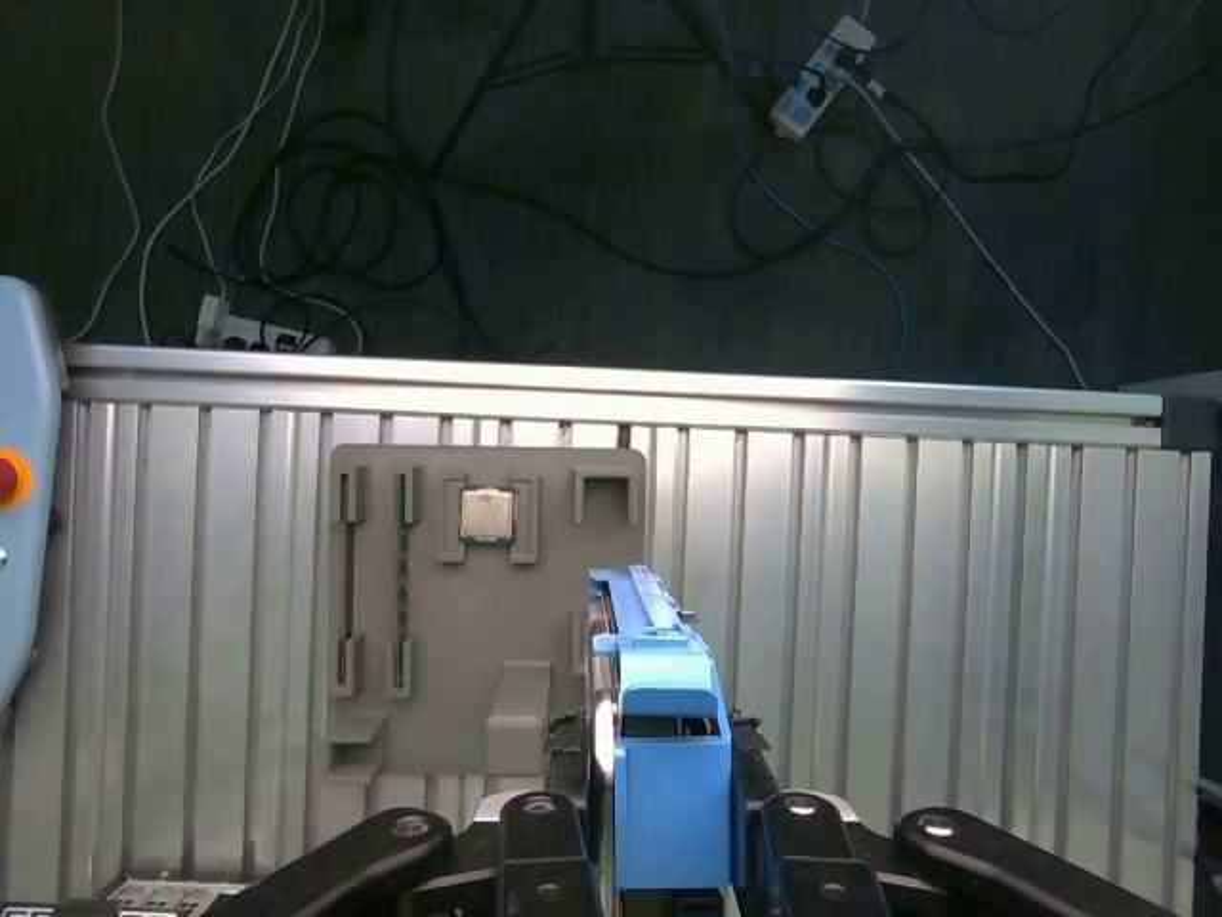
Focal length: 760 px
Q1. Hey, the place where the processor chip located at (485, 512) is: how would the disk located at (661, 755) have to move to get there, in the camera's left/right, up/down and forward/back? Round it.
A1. 0.09 m to the left, 0.02 m up, 0.35 m forward

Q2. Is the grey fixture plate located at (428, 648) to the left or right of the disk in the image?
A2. left

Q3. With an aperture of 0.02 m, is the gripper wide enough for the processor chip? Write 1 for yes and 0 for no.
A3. 0

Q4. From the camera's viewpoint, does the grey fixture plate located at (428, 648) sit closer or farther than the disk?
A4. farther

